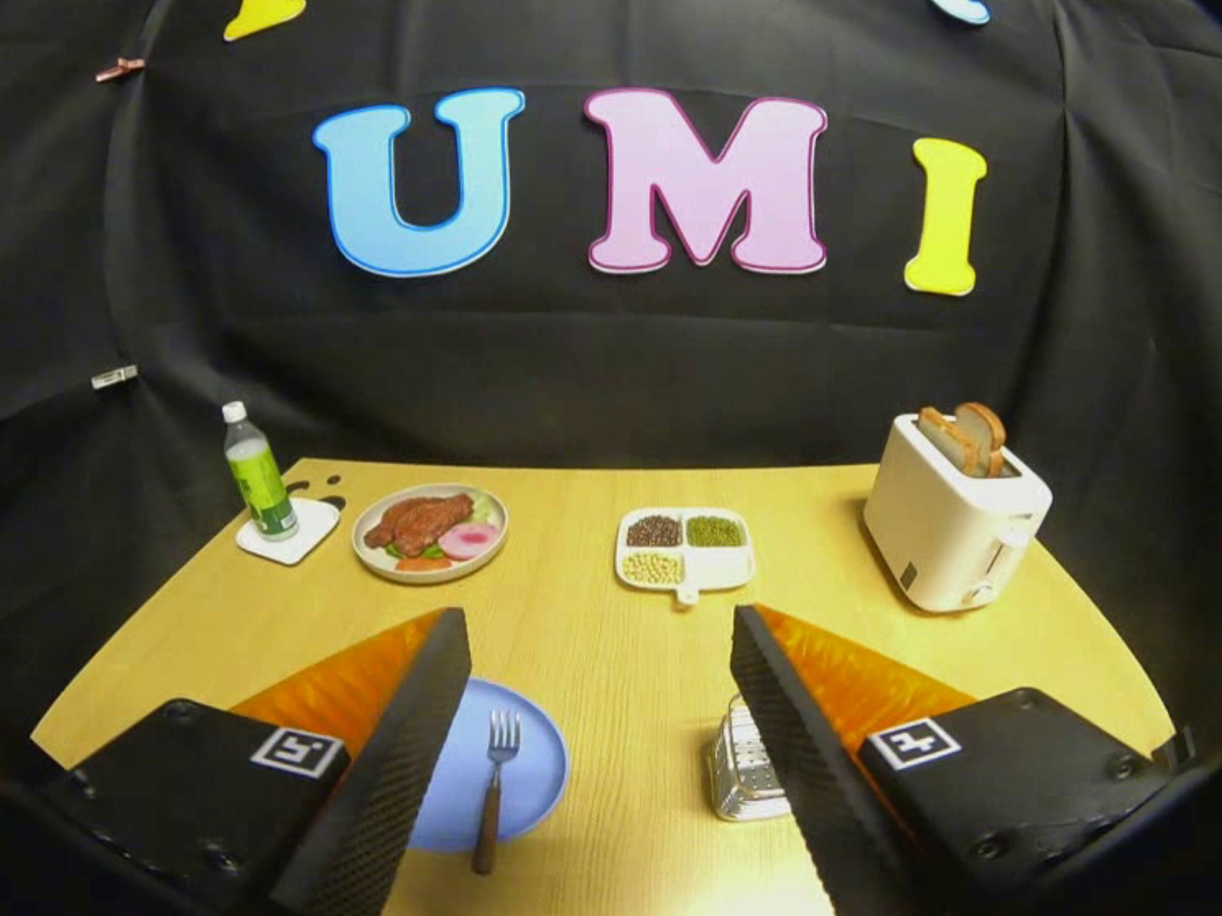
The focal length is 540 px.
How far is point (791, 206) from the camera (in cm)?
67.8
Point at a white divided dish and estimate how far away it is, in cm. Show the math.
Pixel: (717, 566)
Edge pixels: (615, 557), (754, 557)
Apparent size = 754 - 615 = 139 px
Physical size ≈ 16.2 cm
Distance = focal length · physical size / apparent size = 540 · 16.2 / 139 = 62.9 cm
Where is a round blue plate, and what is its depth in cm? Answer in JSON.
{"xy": [535, 772], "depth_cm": 31.8}
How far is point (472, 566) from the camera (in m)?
0.577
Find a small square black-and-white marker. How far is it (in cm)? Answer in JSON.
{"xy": [915, 744], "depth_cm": 6.1}
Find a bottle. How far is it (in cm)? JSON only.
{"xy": [250, 459], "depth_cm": 58.2}
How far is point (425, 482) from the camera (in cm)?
80.7
